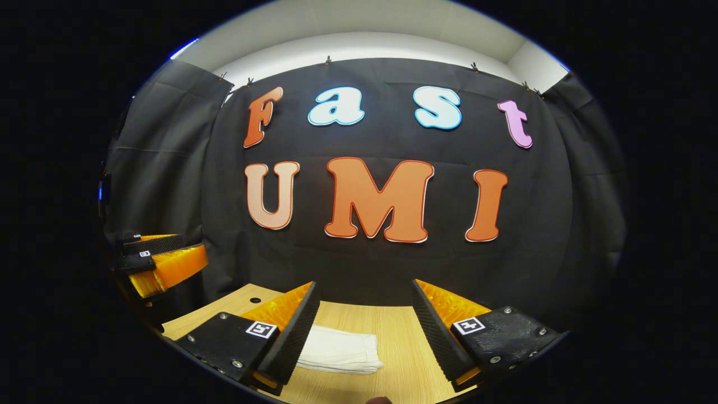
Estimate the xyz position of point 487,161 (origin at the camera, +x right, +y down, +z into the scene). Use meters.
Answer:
(0.479, -0.192, 0.532)

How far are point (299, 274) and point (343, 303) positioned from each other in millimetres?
253

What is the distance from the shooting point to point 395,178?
585 millimetres

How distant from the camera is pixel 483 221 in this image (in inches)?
21.67

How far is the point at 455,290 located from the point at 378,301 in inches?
13.20

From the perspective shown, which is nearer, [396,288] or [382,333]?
[382,333]

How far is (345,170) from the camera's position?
606mm

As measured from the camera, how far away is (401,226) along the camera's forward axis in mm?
591

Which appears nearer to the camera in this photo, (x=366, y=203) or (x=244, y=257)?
(x=366, y=203)

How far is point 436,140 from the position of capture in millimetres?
559

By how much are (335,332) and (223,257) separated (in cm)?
65.6

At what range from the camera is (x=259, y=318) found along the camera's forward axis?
76mm

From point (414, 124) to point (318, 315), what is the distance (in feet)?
3.02

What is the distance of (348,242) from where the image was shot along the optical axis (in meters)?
0.63

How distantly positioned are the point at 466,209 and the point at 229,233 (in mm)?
1040

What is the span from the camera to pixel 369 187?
0.60 meters

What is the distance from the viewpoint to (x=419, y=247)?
593 millimetres

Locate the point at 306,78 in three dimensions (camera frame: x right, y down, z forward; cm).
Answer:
(-25.3, -68.8, 61.4)

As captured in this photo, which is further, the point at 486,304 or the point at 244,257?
the point at 244,257

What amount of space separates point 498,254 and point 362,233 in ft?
1.89

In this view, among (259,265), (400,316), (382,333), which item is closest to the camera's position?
(382,333)

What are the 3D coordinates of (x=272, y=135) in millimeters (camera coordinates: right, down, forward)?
(-372, -345, 646)

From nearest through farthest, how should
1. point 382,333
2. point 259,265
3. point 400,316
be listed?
1. point 382,333
2. point 400,316
3. point 259,265
